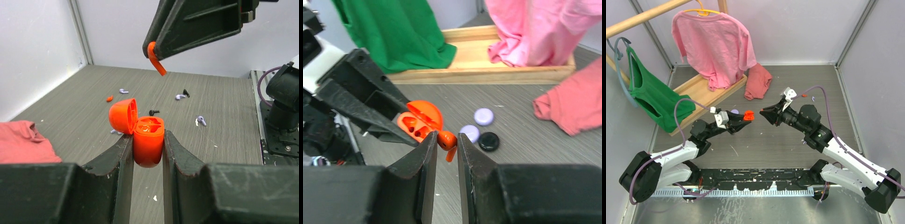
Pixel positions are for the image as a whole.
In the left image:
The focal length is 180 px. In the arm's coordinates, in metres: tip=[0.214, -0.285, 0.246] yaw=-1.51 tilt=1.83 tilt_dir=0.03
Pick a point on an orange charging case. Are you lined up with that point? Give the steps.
Orange charging case: pixel (148, 140)
Spot straight below the gripper: (146, 133)
Error right in the picture ≈ 0.004 m
Error up in the picture ≈ -0.028 m
Picture right, in the arm's axes = (cos(yaw), sin(yaw)) = (cos(-1.51), sin(-1.51)) = (0.061, -0.998)
Picture up, in the arm's axes = (-sin(yaw), cos(yaw)) = (0.998, 0.061)
Move = error right × picture right + error up × picture up = 0.004 × (0.061, -0.998) + (-0.028) × (0.998, 0.061) = (-0.028, -0.006) m
Goal = tip + move = (0.214, -0.285) + (-0.028, -0.006) = (0.186, -0.291) m
Length of the move = √((-0.028)² + (-0.006)²) = 0.029 m
Lined up (within 0.02 m)? 0.029 ≥ 0.02, so no
